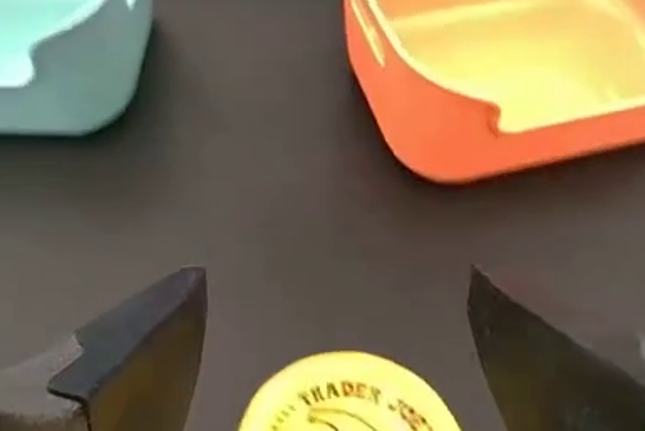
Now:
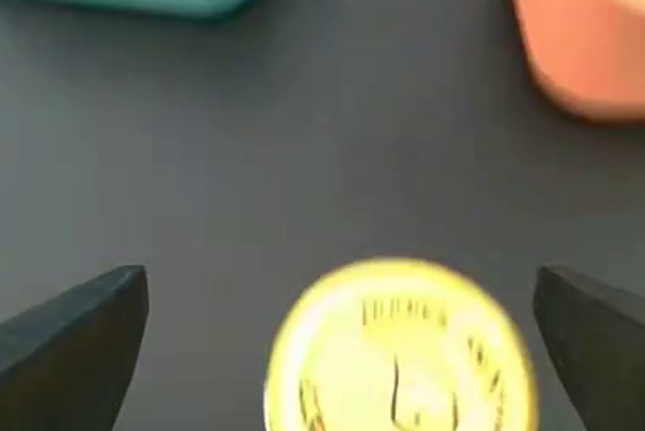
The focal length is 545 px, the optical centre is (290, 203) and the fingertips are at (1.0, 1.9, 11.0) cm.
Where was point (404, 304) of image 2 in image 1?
[339, 386]
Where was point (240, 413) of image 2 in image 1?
out of view
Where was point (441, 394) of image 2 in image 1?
out of view
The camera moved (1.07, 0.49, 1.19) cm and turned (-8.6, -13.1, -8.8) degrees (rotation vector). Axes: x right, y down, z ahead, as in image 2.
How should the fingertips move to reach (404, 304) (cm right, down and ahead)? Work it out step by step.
Same point in image 1: (339, 386)
Lens distortion: small
Without the rotation = (339, 386) rotated by (8.6, 13.1, 8.8) degrees = (442, 319)
Shift in x = 442 − 404 = 38 px
Pixels from centre = 442 − 290 = 152 px
Depth = (focal length × move right − pixels from centre × move ahead) / shift = (545 × 1.07 − 152 × 1.19) / 38 = (583.15 − 180.88) / 38 = 402.27 / 38 = 10.6 cm
Right of the camera = (x − centre x) × depth / focal length = (404 − 290) × 10.6 / 545 = 2.2 cm
Down from the camera = (y − centre y) × depth / focal length = (304 − 203) × 10.6 / 545 = 2.0 cm
Offset = (right, down, depth) − fingertips = (2.2, 2.0, 10.6) − (1.0, 1.9, 11.0) = (1.2, 0.1, -0.4) cm
Between the fingers? yes
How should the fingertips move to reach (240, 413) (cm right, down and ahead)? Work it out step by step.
Same point in image 1: out of view, so can't triangulate
Depth ≈ 19.8 cm
Right of the camera = (x − centre x) × depth / focal length = (240 − 290) × 19.8 / 545 = -1.8 cm
Down from the camera = (y − centre y) × depth / focal length = (413 − 203) × 19.8 / 545 = 7.6 cm
Offset = (right, down, depth) − fingertips = (-1.8, 7.6, 19.8) − (1.0, 1.9, 11.0) = (-2.8, 5.7, 8.8) cm
Between the fingers? no
